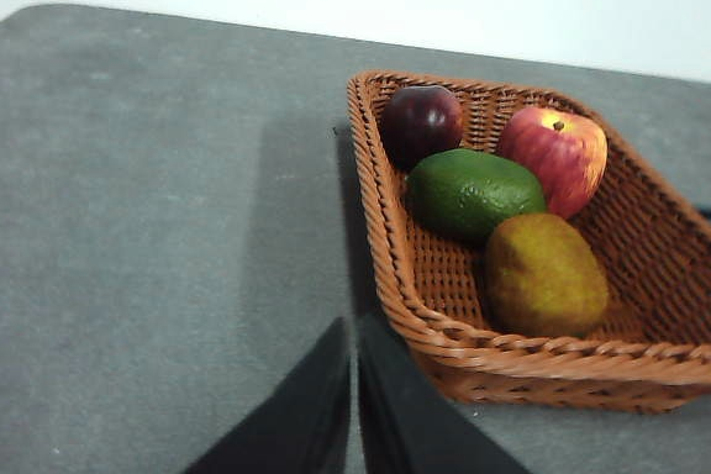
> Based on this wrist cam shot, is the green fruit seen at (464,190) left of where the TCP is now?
no
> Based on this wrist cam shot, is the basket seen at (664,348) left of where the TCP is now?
no
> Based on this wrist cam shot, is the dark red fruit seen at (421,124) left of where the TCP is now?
no
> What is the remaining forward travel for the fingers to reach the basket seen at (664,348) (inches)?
Around 3 inches forward.
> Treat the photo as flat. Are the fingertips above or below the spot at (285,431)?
In the photo, the fingertips are above the spot at (285,431).
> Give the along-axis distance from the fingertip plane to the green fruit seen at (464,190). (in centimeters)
20 centimeters along the approach axis.
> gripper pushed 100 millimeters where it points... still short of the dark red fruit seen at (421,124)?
yes
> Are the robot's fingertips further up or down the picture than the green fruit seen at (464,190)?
In the picture, the robot's fingertips appear further down.
